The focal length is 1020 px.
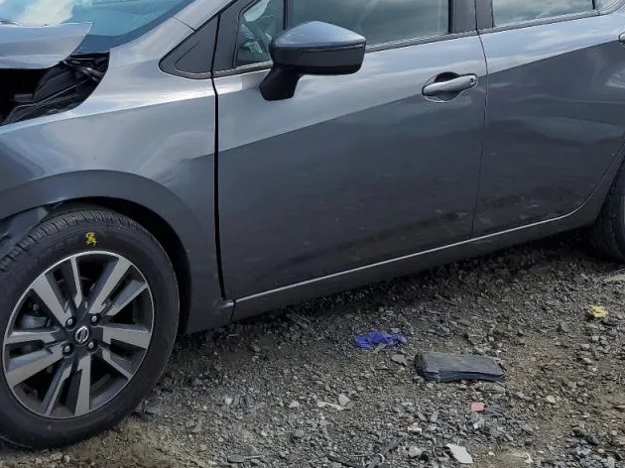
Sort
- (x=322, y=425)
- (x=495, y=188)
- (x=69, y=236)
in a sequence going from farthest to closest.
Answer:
(x=495, y=188) → (x=322, y=425) → (x=69, y=236)

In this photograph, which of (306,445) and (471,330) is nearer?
(306,445)

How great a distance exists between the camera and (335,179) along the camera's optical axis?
11.7ft

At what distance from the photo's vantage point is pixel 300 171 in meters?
3.46

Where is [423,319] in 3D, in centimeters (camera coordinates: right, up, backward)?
(45, -35, -430)

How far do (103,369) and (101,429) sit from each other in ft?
0.64

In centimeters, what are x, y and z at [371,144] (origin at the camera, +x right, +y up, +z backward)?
(21, 32, -362)

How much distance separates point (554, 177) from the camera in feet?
14.3

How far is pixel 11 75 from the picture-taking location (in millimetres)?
3065

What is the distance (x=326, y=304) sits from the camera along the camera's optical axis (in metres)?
4.35

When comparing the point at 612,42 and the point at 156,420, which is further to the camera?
the point at 612,42

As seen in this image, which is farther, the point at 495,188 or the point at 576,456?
the point at 495,188

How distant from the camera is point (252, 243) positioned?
135 inches

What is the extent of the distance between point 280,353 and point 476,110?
1.18 metres

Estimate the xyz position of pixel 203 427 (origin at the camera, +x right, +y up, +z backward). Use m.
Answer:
(-0.36, -0.63, -3.40)

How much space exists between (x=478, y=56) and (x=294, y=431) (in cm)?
159

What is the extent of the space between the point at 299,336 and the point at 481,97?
45.5 inches

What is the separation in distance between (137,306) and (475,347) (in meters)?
1.50

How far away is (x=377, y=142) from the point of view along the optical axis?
143 inches

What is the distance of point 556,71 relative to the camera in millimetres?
4205

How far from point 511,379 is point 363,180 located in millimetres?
930

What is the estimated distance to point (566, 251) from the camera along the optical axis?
5.13 metres

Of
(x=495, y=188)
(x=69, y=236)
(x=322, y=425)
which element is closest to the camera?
(x=69, y=236)
